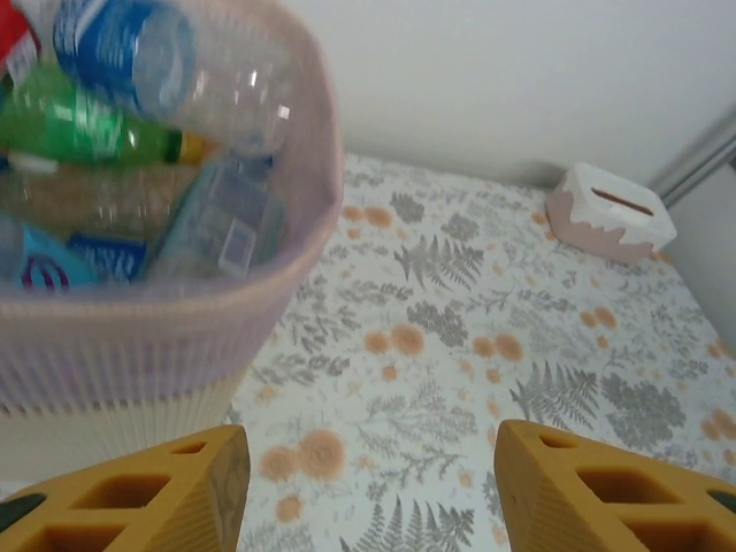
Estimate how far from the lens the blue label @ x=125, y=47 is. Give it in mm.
236 millimeters
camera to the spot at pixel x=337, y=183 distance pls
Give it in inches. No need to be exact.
8 inches
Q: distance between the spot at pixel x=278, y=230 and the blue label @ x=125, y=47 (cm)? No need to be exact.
12 centimeters
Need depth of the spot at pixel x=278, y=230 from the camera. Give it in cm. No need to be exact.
26 centimeters
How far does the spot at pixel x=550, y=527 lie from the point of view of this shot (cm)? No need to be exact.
7 centimeters
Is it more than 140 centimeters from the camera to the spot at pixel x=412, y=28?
no
